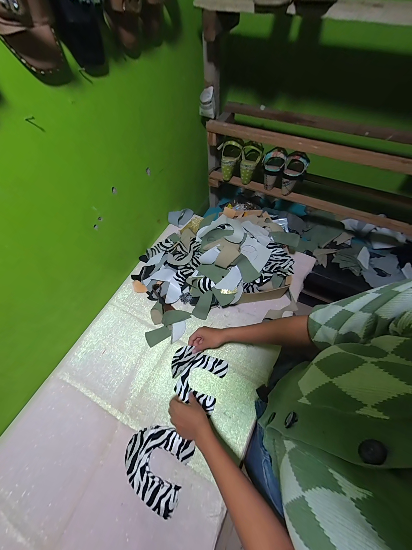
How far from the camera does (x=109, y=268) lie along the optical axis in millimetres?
678

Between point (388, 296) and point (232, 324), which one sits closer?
point (388, 296)

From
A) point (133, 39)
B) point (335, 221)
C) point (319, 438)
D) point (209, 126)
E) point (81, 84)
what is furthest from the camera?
point (335, 221)

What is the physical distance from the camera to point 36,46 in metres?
0.310

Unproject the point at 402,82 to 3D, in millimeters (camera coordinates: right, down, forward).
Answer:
(651, -636, 657)

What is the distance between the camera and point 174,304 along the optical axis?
715 millimetres

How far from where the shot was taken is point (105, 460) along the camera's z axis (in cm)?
51.2

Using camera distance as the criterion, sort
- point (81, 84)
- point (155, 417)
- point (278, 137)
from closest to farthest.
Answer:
point (81, 84)
point (155, 417)
point (278, 137)

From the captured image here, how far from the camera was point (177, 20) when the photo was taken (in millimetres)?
527

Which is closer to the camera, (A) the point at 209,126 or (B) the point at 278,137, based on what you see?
(B) the point at 278,137

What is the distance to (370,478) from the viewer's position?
0.169 meters

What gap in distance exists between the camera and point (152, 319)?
2.269ft

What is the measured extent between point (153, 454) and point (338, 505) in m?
0.504

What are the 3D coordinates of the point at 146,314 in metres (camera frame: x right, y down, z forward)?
(-0.215, 0.140, 0.709)

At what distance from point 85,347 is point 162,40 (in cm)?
90.9

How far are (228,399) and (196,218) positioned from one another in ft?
2.310

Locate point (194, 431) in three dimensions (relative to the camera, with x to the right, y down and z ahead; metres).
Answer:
(-0.025, 0.349, 0.443)

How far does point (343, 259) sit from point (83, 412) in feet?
3.776

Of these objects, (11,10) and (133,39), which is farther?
(133,39)

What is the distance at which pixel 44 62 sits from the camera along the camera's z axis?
32.5 cm

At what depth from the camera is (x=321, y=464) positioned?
201 mm

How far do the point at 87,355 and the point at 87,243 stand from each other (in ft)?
1.195

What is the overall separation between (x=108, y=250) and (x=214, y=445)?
59.2 cm
